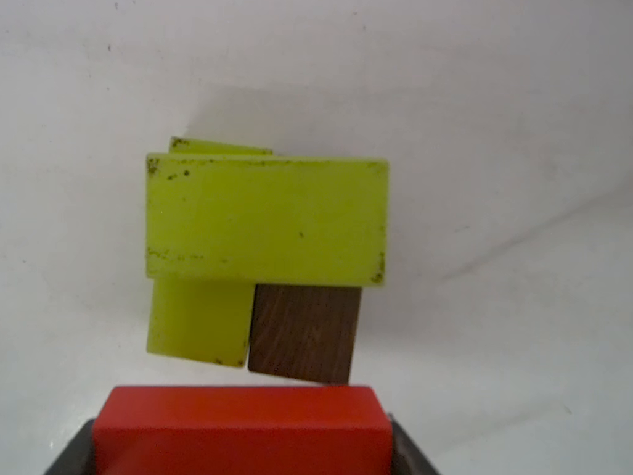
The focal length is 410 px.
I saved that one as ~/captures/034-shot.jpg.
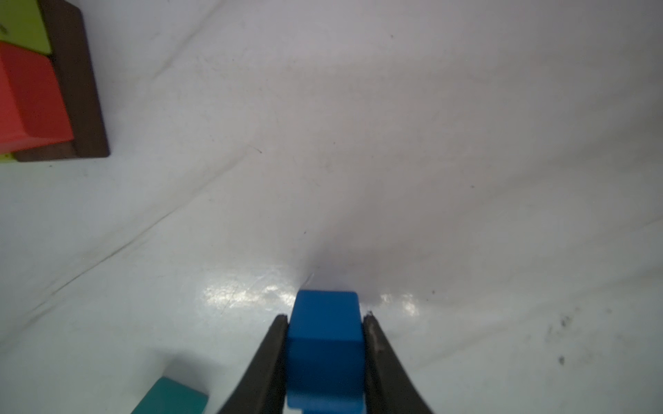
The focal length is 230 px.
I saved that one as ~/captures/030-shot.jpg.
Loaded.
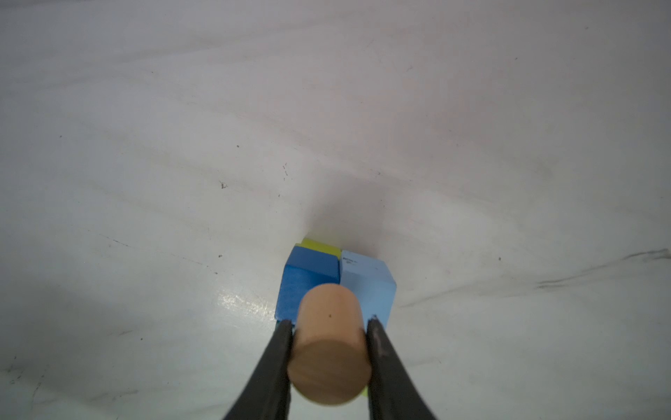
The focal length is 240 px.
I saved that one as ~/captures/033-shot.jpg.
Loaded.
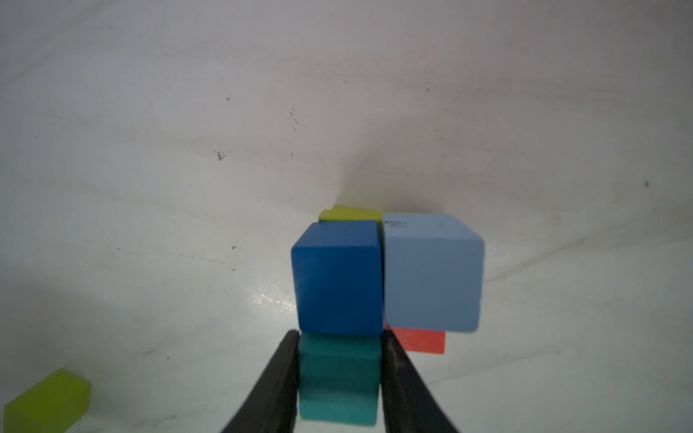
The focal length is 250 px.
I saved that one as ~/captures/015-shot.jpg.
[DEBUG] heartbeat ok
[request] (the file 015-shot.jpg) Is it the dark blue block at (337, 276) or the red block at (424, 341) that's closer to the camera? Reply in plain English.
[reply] The nearer to the camera, of the dark blue block at (337, 276) and the red block at (424, 341), is the dark blue block.
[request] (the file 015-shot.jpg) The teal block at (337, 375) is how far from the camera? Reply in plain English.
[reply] The teal block at (337, 375) has a depth from the camera of 8.5 cm.
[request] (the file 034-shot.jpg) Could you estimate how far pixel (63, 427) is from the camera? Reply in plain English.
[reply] The range from the camera to pixel (63, 427) is 13.1 cm.
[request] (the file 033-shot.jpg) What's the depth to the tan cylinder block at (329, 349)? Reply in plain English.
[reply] From the lens, the tan cylinder block at (329, 349) is about 7.6 cm away.
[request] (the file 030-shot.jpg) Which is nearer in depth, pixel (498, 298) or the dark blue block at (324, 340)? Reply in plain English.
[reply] Checking pixel (498, 298) against the dark blue block at (324, 340), the one with less depth is the dark blue block at (324, 340).
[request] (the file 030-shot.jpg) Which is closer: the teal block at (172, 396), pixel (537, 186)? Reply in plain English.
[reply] Out of the teal block at (172, 396) and pixel (537, 186), closest to the camera is pixel (537, 186).
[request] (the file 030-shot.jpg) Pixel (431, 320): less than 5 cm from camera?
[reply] no
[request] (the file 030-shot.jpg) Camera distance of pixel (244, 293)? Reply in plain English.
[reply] Relative to the camera, pixel (244, 293) sits at a depth of 11.7 cm.
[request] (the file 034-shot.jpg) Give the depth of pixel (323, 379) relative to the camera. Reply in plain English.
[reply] From the lens, pixel (323, 379) is about 12.4 cm away.
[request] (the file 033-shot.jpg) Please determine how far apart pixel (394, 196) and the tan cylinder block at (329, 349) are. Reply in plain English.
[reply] Pixel (394, 196) and the tan cylinder block at (329, 349) sit about 12.1 cm from each other.
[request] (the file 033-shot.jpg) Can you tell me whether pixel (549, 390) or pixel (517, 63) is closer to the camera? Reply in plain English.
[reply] Of the two, pixel (549, 390) and pixel (517, 63), the one nearest the camera is pixel (517, 63).
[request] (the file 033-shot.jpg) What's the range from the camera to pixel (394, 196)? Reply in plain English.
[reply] From where the picture was taken, pixel (394, 196) is about 17.6 cm away.
